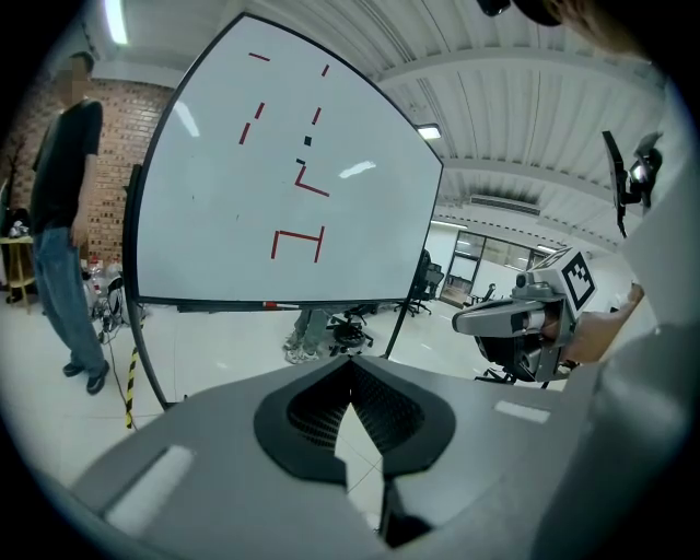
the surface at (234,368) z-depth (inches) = 44.6
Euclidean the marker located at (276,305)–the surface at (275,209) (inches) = 11.2
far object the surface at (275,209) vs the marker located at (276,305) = marker located at (276,305)
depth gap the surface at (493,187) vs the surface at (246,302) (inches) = 76.0
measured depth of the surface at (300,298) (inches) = 21.6
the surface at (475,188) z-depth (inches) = 107.0
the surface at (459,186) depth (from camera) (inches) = 113.9
